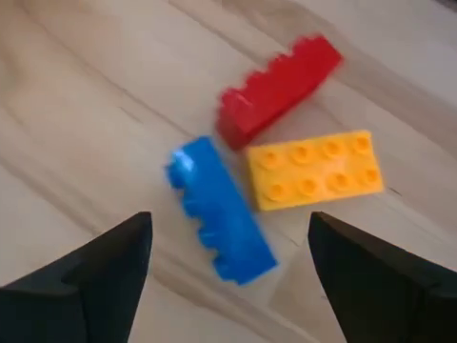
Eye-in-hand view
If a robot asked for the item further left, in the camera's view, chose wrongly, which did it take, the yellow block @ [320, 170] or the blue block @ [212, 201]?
The yellow block.
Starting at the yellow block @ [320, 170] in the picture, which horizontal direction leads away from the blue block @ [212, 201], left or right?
Right.
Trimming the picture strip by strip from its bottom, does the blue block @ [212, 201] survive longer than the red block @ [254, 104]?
No.
